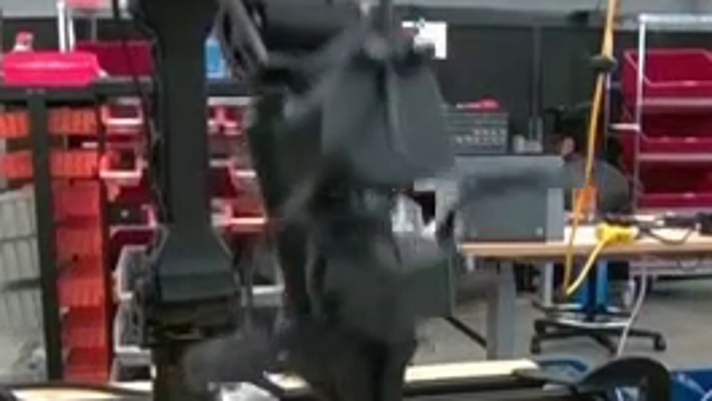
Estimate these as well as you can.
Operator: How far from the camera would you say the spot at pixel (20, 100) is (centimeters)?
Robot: about 254.5 cm
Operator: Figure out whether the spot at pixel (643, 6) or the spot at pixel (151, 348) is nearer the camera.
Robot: the spot at pixel (151, 348)
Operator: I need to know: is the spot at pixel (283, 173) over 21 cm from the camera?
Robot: yes
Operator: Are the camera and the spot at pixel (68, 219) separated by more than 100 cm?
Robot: yes
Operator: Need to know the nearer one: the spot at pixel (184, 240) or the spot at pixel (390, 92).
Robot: the spot at pixel (390, 92)
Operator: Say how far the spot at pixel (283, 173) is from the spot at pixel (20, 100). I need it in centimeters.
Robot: about 231.6 cm
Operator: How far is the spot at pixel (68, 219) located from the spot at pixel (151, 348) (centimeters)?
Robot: about 202.2 cm
